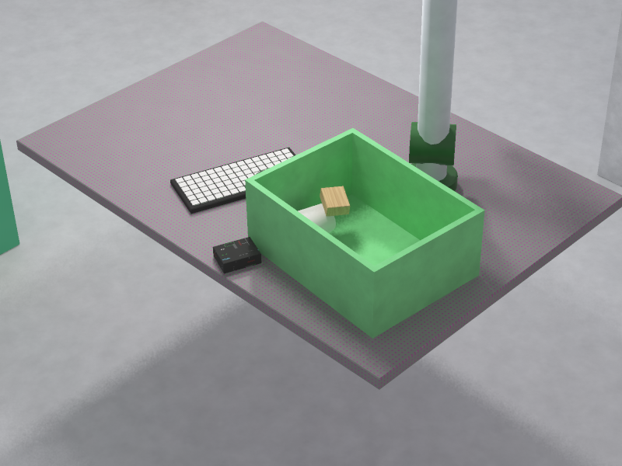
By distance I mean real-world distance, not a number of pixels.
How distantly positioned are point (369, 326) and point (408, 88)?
7.322ft

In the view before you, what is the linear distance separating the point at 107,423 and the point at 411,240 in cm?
105.1

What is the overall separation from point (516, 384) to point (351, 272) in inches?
43.52

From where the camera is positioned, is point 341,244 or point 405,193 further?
point 405,193

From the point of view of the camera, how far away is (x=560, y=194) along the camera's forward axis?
9.694 feet

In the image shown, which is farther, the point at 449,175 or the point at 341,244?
the point at 449,175

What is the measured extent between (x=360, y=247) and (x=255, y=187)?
0.275 metres

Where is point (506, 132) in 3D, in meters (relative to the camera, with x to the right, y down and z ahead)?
(0.666, -0.343, 4.448)

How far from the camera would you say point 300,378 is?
3.513 metres

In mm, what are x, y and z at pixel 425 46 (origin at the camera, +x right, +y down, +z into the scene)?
(237, -386, 2698)

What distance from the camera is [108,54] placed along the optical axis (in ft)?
16.057

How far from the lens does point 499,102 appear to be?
4596mm

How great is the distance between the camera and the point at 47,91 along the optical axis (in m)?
4.693

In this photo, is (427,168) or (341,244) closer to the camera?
(341,244)

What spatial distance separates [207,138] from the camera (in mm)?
3151

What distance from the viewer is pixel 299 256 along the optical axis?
267.4 cm

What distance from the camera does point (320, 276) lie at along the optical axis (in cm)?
264.0
